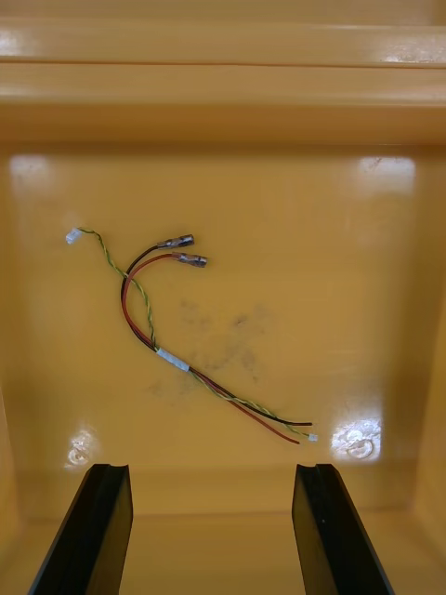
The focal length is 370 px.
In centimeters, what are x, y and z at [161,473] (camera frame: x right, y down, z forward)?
(-3.9, 12.9, 26.6)

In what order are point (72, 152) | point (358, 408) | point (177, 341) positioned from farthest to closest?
point (358, 408)
point (177, 341)
point (72, 152)

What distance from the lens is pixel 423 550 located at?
9.96 inches

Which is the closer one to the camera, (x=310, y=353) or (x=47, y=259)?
(x=47, y=259)

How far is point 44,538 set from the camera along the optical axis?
0.853 feet

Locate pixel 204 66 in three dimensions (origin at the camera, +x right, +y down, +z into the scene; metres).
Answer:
(-0.004, -0.093, 0.146)

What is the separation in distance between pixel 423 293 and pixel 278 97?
16.6 cm

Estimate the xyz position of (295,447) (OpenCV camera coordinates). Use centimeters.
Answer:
(5.8, 11.0, 26.6)

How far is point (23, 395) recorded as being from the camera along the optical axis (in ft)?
0.809

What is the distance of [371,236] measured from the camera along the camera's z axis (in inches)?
9.08

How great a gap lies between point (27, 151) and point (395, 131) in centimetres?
20.3

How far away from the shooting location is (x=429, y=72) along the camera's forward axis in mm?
150

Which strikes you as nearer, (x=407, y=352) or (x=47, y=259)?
(x=47, y=259)

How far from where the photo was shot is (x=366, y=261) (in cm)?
23.4

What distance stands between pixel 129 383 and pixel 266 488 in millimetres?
131

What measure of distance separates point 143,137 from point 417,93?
0.437 ft

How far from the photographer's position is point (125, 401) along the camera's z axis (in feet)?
0.821

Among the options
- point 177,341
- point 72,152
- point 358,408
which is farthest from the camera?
point 358,408

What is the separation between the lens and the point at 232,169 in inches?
8.50

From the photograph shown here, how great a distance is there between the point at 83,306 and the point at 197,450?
0.130 metres

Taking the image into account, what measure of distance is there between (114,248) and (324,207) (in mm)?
131

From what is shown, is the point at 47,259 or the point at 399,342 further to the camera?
the point at 399,342

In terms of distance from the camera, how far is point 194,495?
0.892 ft
